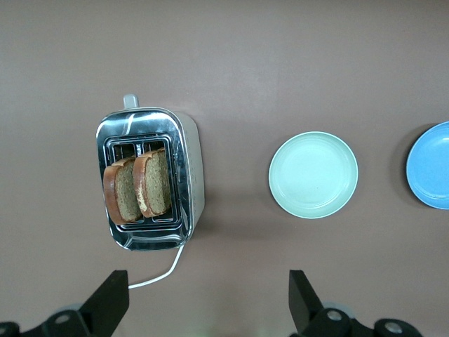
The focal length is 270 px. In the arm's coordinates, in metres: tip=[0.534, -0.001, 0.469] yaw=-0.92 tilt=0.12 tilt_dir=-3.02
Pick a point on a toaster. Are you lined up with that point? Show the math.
Toaster: at (189, 169)
Spot straight below the gripper: (234, 160)
Gap right in the picture ≈ -0.071 m
Gap up in the picture ≈ 0.010 m (as if seen from straight overhead; perspective puts the point's pixel below the landing spot)
Picture right, in the arm's axes = (cos(yaw), sin(yaw)) = (cos(-0.92), sin(-0.92)) = (0.606, -0.796)
Picture up, in the arm's axes = (-sin(yaw), cos(yaw)) = (0.796, 0.606)
Move = gap right × picture right + gap up × picture up = -0.071 × (0.606, -0.796) + 0.010 × (0.796, 0.606) = (-0.035, 0.063) m
New position = tip + move = (0.534, -0.001) + (-0.035, 0.063) = (0.499, 0.062) m
Length of the move = √((-0.035)² + 0.063²) = 0.072 m
Lined up (within 0.02 m)? 0.072 ≥ 0.02, so no
